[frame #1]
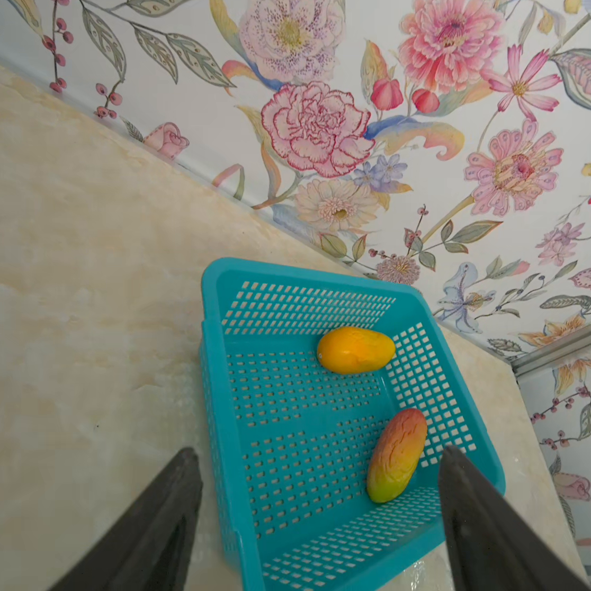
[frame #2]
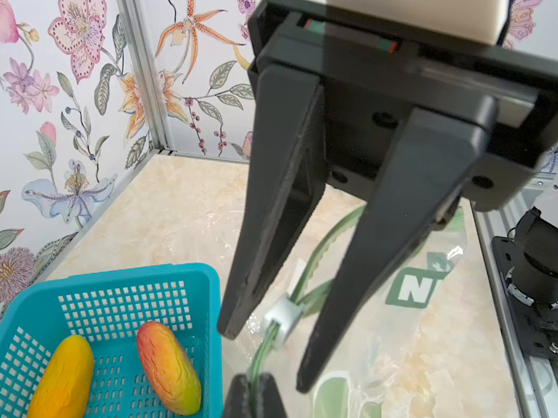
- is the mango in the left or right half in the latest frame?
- Left.
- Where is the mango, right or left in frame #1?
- Right.
